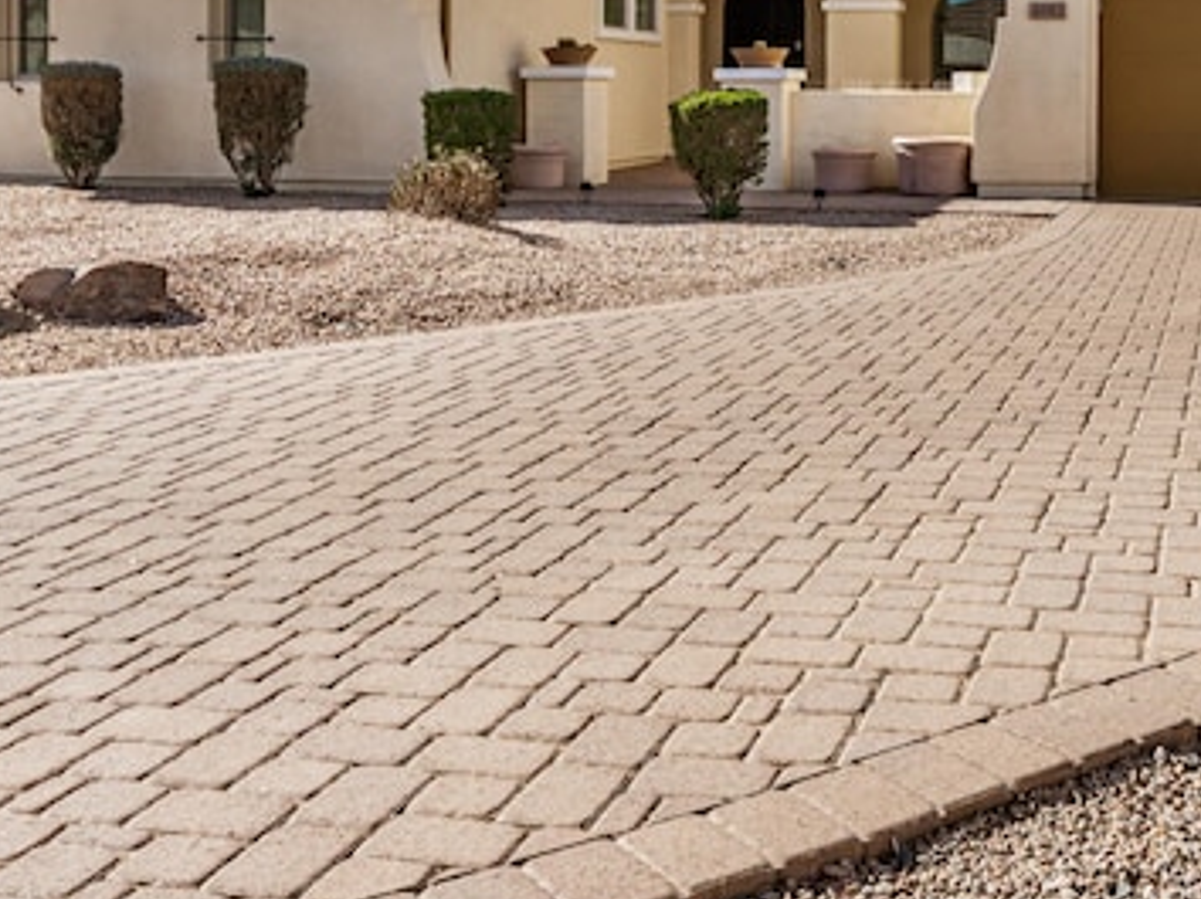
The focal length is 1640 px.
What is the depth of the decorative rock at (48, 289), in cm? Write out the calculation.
Opposite edges: (11, 290), (69, 290)
True span ≈ 30.9 cm
Span in pixels = 69 - 11 = 58 px
Distance from the camera = focal length * true span / span in pixels = 1640 * 30.9 / 58 = 873.7 cm
